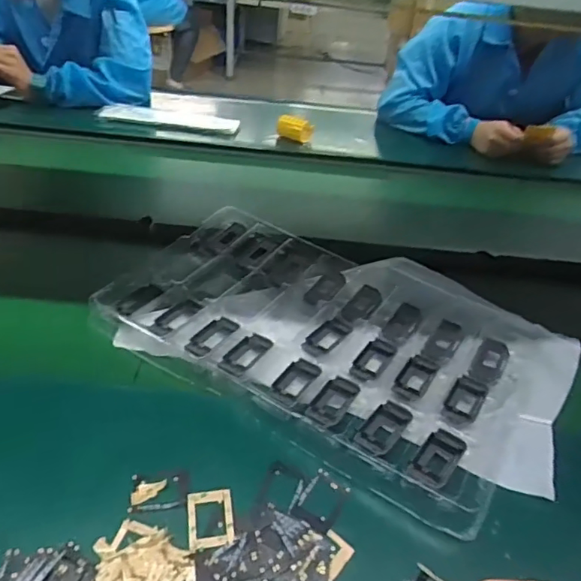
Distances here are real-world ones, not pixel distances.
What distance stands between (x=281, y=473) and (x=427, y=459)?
148 millimetres

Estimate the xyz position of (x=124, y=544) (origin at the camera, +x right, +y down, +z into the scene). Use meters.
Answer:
(-0.145, 0.222, 0.463)

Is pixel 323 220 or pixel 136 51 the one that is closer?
pixel 323 220

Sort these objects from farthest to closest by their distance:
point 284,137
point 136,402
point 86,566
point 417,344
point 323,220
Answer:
point 284,137, point 323,220, point 417,344, point 136,402, point 86,566

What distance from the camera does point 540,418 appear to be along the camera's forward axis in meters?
0.60

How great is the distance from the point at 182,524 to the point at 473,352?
0.40 m

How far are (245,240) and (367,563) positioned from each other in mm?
479

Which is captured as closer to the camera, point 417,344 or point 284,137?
point 417,344

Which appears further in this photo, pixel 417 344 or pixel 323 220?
pixel 323 220

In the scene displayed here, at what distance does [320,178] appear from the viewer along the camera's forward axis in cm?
95.5

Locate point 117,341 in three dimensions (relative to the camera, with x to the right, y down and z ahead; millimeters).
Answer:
(-214, 63, 657)

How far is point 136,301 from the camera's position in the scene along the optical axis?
0.69 metres

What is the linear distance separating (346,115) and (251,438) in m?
1.01

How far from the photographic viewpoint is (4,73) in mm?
1115

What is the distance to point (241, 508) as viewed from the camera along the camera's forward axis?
19.67 inches

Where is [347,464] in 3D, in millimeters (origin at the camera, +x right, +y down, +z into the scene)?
(57, 173, 529)

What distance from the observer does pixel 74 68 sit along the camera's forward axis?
1215mm

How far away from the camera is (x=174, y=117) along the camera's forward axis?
52.09 inches

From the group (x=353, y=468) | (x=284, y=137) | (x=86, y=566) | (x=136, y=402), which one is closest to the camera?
(x=86, y=566)

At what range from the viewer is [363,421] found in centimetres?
56.4

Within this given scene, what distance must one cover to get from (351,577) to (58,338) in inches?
17.43

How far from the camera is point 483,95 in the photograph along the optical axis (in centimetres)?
126.2

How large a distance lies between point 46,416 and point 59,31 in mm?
1077
